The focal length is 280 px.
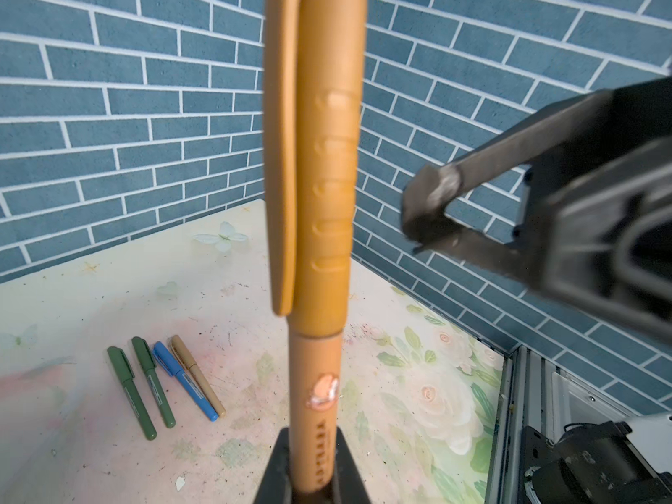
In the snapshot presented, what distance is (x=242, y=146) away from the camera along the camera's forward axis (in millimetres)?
684

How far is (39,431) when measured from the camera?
0.27 meters

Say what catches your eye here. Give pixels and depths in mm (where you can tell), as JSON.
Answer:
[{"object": "golden pen", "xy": [316, 392], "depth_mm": 58}, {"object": "orange cap", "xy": [325, 174]}]

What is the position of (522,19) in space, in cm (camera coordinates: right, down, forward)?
(28.4, -33.6, 50.6)

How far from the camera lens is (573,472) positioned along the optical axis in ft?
1.10

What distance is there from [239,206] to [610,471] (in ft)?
2.53

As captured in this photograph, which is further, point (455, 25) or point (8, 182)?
point (455, 25)

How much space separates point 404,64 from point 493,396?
0.61 meters

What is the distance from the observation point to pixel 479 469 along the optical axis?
408 mm

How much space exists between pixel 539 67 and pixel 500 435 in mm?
556

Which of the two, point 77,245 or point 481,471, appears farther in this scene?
point 77,245

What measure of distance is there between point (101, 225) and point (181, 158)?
189 mm

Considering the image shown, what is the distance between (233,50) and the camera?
1.817 ft

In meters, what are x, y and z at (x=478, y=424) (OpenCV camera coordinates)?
(0.229, 0.265, 0.468)

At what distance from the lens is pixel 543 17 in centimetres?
49.5

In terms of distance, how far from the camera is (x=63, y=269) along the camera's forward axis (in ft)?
1.40

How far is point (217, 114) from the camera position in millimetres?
583

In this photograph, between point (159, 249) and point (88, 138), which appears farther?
point (159, 249)
